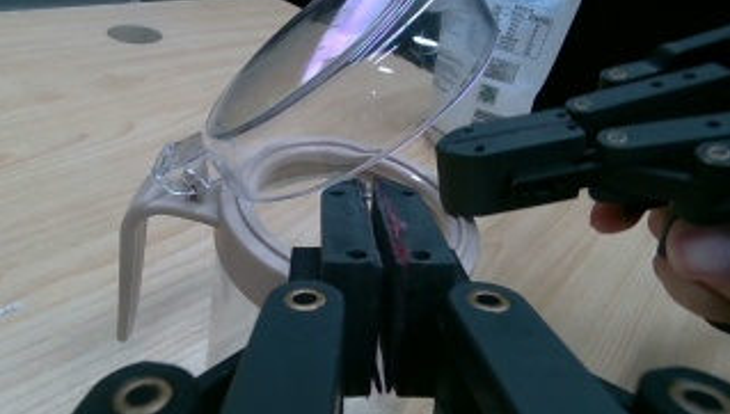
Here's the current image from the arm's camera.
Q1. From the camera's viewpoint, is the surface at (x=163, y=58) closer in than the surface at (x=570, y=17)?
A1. No.

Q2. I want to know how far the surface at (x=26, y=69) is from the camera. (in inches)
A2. 14

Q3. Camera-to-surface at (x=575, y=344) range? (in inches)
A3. 10

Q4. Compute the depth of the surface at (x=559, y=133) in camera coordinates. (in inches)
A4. 6

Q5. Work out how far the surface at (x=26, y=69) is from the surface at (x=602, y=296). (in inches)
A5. 17

